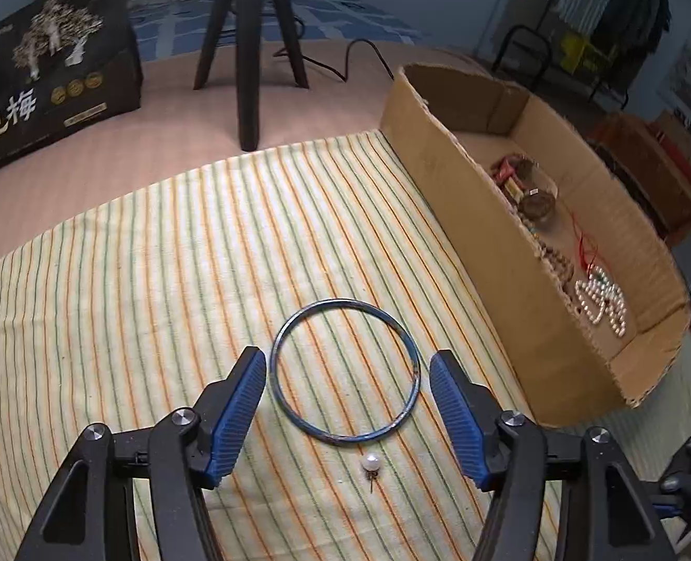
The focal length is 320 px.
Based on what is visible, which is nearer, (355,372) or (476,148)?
(355,372)

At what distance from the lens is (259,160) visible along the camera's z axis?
0.21m

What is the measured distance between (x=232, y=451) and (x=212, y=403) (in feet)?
0.05

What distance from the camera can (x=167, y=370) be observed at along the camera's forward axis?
0.13 meters

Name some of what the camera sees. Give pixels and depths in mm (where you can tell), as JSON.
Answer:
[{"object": "thin dark blue bangle", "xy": [345, 372]}, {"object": "small pearl earring", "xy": [371, 464], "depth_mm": 121}, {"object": "pearl bracelet", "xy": [602, 306]}, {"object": "cardboard box", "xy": [454, 194], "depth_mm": 171}, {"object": "black tripod", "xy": [250, 48], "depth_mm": 180}, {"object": "black snack bag", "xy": [42, 79]}]

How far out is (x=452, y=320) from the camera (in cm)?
16.8

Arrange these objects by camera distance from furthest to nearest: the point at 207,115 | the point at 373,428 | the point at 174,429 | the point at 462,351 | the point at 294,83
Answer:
the point at 294,83 → the point at 207,115 → the point at 462,351 → the point at 373,428 → the point at 174,429

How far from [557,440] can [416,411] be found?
0.259 feet

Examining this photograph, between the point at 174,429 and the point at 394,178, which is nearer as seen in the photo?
the point at 174,429

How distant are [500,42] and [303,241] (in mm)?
2348

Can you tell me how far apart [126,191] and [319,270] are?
147mm

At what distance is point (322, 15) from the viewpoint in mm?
521

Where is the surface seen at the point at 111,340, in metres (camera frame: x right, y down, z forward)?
(-0.117, 0.031, 0.127)

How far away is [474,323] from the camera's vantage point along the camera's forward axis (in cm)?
16.9

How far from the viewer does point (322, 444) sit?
0.413 ft

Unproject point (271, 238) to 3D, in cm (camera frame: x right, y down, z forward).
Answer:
(-4.1, -2.3, 17.5)

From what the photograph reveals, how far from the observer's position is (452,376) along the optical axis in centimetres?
9.8

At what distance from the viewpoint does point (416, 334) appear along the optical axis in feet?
0.53
